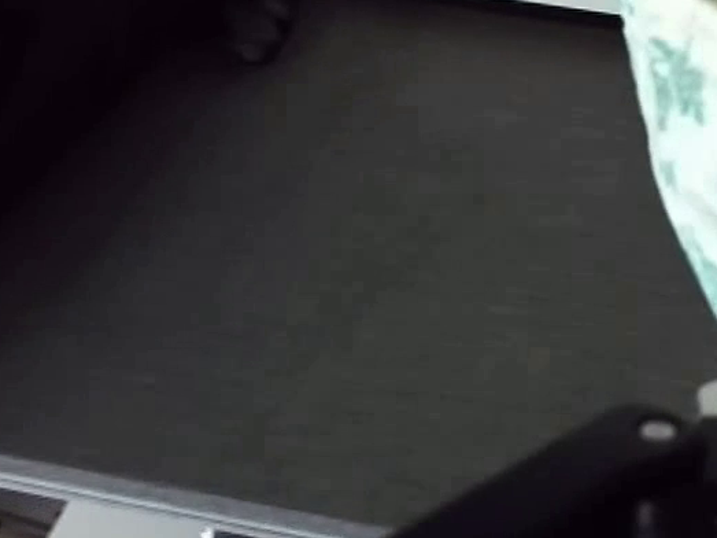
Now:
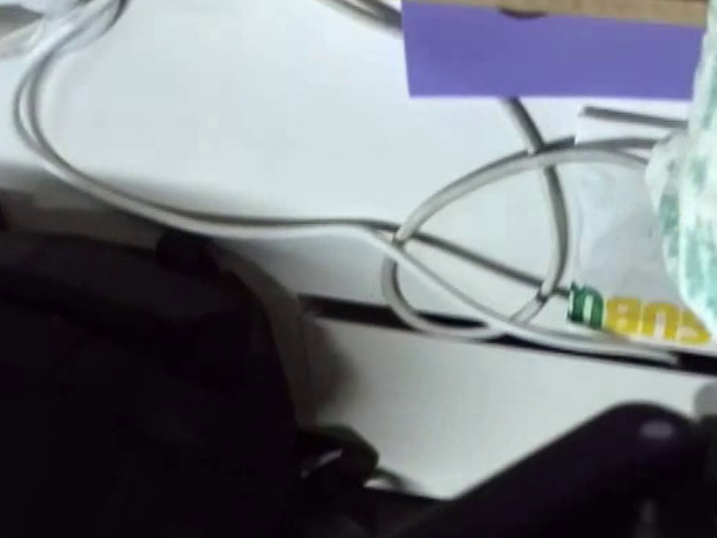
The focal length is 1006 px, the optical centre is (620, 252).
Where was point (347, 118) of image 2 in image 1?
out of view
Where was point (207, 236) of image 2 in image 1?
out of view
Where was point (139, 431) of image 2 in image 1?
out of view
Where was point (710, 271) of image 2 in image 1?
moved
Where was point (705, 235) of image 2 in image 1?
moved
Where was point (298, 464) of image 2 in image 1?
out of view
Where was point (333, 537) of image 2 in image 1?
[253, 17]
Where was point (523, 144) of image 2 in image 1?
out of view
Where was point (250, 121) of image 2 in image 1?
out of view
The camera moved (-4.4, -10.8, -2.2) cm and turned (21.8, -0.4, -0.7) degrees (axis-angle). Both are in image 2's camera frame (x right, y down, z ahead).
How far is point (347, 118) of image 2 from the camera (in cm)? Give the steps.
In image 1: out of view, so can't triangulate
Depth by eye ≈ 65.4 cm
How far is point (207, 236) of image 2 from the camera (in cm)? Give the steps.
In image 1: out of view, so can't triangulate
Depth by eye ≈ 72.4 cm
